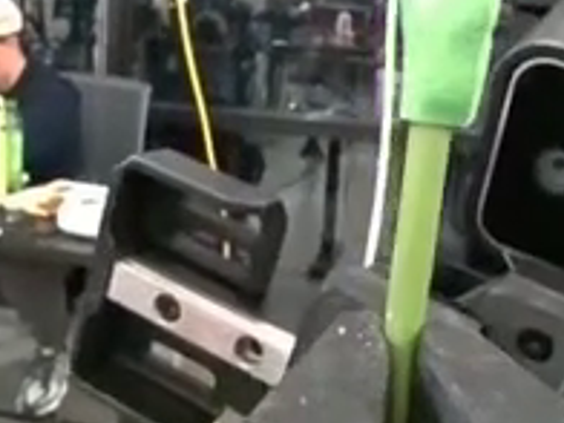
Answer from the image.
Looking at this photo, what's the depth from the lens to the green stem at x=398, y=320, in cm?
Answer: 9.7
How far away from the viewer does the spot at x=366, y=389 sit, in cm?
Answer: 8.0
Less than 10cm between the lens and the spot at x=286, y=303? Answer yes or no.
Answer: no
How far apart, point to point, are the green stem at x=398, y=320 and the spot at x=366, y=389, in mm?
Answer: 18
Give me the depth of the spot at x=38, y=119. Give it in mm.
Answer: 3193
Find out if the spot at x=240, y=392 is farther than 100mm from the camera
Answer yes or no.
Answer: yes
